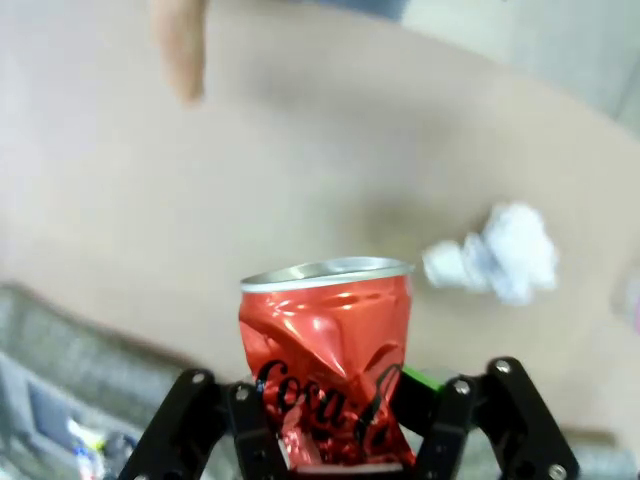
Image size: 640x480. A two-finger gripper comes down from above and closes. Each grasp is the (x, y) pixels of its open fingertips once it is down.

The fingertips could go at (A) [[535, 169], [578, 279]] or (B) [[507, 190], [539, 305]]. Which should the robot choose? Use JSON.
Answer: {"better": "B", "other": "misses"}

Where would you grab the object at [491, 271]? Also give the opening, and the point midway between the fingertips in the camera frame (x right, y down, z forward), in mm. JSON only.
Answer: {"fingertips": [[409, 265], [542, 217]], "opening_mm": 89, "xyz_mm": [95, -5, 201]}

